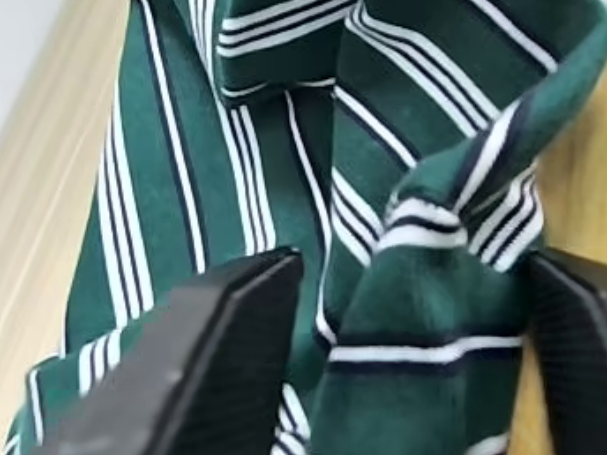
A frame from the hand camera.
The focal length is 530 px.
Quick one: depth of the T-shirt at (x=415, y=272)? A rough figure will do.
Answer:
8 cm.
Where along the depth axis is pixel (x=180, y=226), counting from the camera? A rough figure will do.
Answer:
19 cm.
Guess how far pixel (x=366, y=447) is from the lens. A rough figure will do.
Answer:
8 cm.
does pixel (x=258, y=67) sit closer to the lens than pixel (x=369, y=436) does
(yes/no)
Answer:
No.
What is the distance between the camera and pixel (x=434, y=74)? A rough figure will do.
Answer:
11 cm.
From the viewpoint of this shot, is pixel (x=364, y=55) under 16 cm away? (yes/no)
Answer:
Yes.
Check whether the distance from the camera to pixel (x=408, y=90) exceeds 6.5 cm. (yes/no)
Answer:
Yes.
